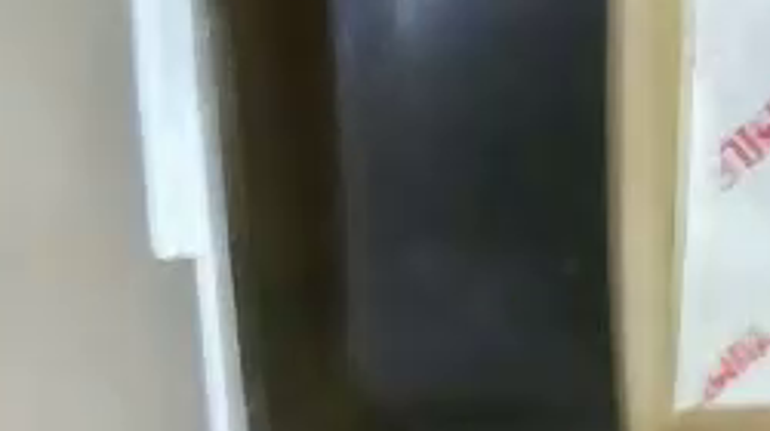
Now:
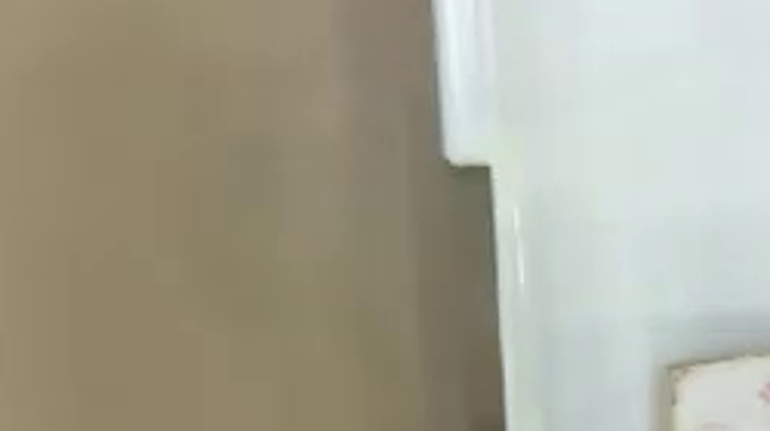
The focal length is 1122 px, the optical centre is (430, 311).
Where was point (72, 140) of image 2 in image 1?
out of view
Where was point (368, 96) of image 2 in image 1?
[99, 175]
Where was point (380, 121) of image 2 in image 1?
[110, 198]
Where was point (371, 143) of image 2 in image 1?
[103, 216]
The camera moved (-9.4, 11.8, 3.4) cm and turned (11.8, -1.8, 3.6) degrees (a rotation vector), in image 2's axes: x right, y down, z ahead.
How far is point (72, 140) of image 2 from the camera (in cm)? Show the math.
In image 1: out of view, so can't triangulate
Depth ~ 39.7 cm
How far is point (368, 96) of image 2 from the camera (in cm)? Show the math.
In image 1: (99, 175)
Lens distortion: too large to triangulate
Depth ~ 39.2 cm
